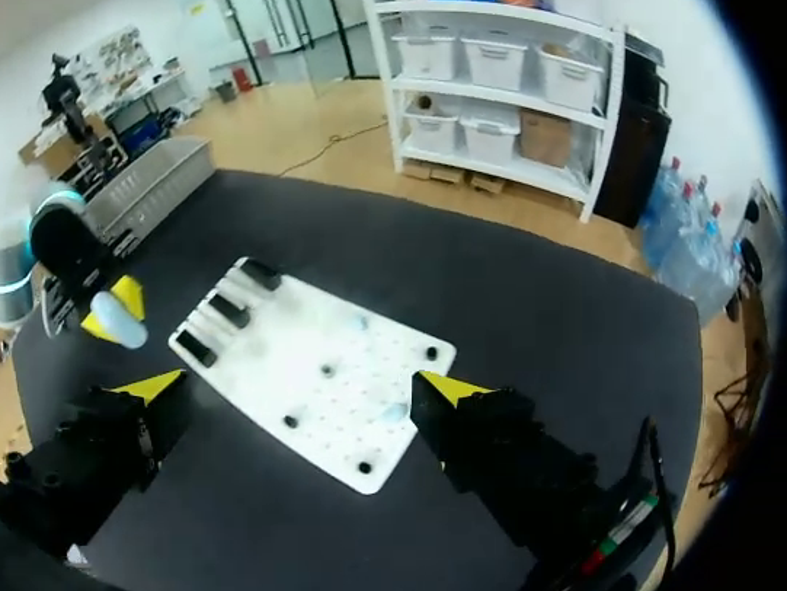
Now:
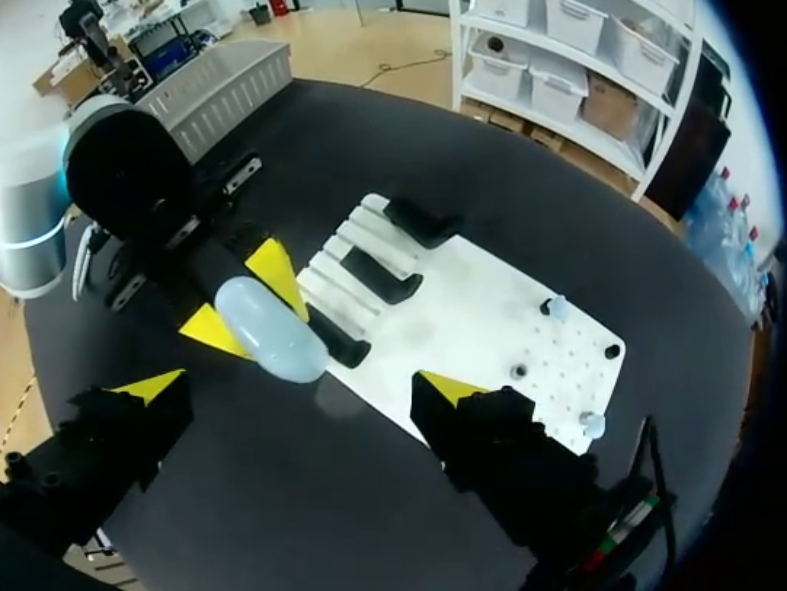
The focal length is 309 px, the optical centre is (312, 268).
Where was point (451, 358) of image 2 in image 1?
[280, 365]
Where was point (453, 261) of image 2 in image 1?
[289, 298]
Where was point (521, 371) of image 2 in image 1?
[330, 373]
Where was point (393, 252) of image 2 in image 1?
[249, 296]
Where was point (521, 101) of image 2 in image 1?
[458, 152]
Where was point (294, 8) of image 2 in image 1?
[257, 83]
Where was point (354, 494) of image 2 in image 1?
[213, 462]
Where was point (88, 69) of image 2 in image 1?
[67, 143]
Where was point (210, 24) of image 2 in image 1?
[180, 101]
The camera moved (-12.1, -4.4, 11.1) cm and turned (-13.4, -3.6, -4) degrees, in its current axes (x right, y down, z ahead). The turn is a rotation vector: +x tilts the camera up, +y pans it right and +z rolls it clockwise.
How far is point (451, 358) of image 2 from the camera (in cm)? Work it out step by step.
In image 1: (280, 365)
Lens distortion: too large to triangulate
Depth by eye ≈ 20.4 cm
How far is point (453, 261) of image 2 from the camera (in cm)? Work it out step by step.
In image 1: (289, 298)
Lens distortion: too large to triangulate
Depth by eye ≈ 24.0 cm
